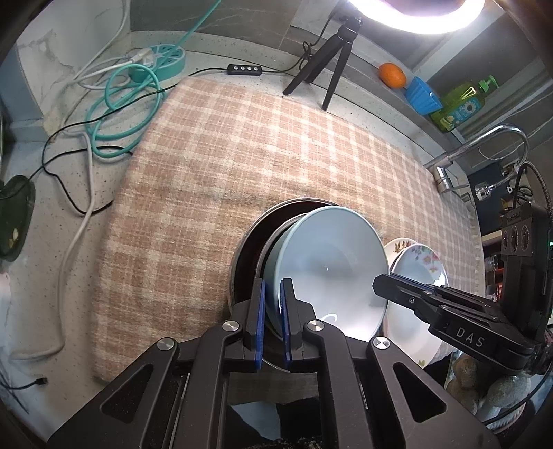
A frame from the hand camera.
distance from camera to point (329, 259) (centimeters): 16.6
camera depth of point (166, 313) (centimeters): 17.4
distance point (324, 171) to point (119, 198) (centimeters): 25.8
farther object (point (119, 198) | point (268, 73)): point (268, 73)
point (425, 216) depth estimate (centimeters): 35.3
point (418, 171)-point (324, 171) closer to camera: point (324, 171)
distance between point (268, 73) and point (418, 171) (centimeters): 39.7
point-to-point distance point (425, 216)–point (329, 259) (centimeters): 32.9
